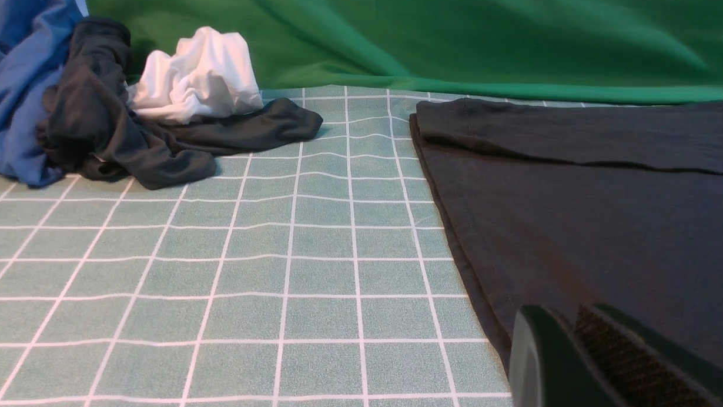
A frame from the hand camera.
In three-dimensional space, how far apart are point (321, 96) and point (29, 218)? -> My estimate is 31.2 cm.
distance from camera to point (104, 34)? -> About 50.4 cm from the camera.
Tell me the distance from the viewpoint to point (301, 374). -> Estimated at 28.1 cm.
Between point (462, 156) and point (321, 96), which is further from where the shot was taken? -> The farther one is point (321, 96).
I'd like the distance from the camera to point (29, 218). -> Around 39.3 cm.
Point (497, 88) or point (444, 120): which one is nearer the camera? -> Point (444, 120) is in front.
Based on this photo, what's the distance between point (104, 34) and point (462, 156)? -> My estimate is 35.3 cm.
